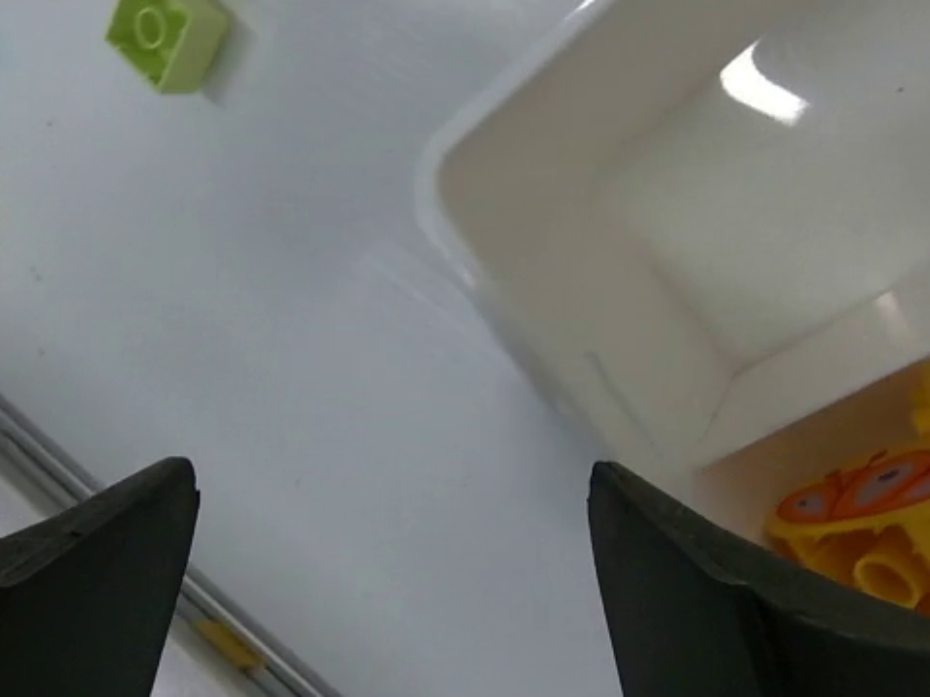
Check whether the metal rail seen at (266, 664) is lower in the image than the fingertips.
yes

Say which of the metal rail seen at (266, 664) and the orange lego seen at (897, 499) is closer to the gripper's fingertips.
the orange lego

